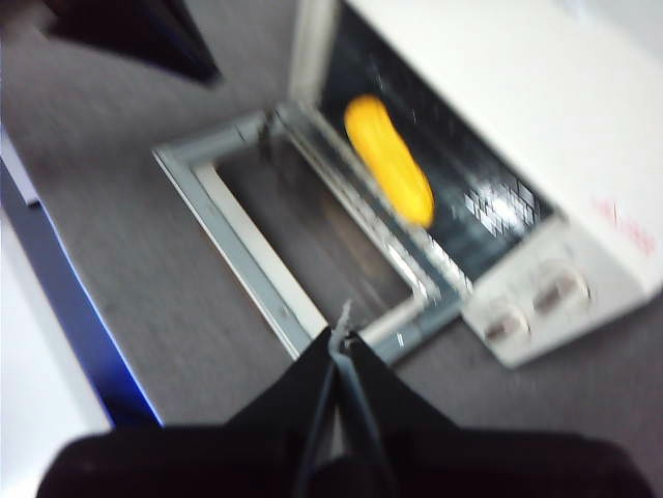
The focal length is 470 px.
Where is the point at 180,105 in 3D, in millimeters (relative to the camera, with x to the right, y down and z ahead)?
(-182, -163, 536)

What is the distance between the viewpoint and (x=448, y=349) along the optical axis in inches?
17.99

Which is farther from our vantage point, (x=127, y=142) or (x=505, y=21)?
(x=127, y=142)

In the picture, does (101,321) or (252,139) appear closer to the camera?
(101,321)

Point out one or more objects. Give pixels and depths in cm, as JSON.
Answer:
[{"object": "corn", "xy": [391, 160], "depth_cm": 41.4}]

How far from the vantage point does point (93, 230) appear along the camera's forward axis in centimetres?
44.4

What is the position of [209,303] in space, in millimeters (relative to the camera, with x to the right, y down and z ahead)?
(-120, 52, 433)

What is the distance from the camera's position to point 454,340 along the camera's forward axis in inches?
18.19

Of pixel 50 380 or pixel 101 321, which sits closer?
pixel 50 380

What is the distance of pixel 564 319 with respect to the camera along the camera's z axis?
34.0 centimetres

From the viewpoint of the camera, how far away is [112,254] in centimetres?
43.7

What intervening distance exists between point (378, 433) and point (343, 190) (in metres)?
0.449

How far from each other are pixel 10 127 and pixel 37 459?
329 millimetres

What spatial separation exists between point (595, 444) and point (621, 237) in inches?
10.62

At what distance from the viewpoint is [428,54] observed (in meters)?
0.341

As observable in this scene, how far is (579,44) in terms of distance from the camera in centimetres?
37.7

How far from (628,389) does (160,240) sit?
0.487 metres

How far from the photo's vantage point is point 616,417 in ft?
1.487
